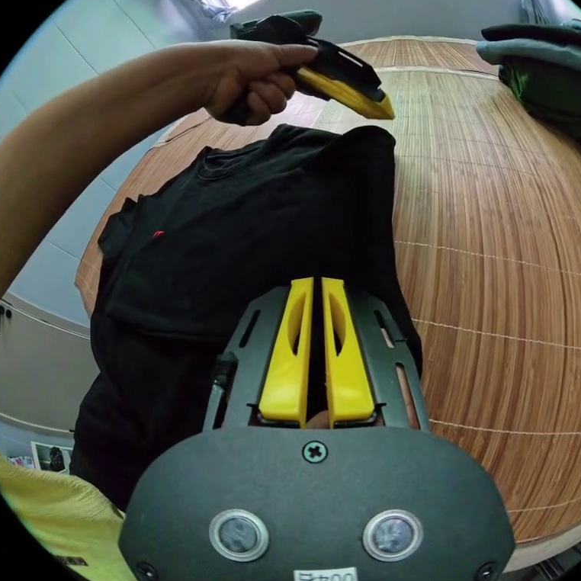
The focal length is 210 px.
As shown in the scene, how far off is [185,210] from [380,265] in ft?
1.825

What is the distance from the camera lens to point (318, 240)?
316 mm

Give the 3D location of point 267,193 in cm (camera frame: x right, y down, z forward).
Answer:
(-5.1, -19.9, 41.6)

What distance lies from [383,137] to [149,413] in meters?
0.686

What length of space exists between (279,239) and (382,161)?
217mm

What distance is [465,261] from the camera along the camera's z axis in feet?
0.730

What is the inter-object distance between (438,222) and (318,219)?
188mm

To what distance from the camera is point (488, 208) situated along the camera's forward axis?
0.226m

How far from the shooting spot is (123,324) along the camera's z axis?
47.1 centimetres

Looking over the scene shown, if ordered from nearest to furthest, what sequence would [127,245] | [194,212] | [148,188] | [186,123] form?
[194,212] < [127,245] < [148,188] < [186,123]

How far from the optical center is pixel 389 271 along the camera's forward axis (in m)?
0.235

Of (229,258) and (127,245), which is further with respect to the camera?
(127,245)

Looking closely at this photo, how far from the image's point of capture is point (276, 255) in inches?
13.44

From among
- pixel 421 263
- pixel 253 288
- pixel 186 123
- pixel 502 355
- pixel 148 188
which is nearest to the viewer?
pixel 502 355

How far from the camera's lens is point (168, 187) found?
2.387ft

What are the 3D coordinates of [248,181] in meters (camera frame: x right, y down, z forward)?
(-0.108, -0.264, 0.481)

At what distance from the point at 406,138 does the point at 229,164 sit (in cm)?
48.0

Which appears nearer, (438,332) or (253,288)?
(438,332)

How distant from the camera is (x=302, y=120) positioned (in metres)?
0.535

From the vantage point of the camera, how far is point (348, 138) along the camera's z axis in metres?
0.328

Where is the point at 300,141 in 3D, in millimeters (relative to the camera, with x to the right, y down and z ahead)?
(17, -363, 451)

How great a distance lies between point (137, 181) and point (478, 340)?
5.886 ft
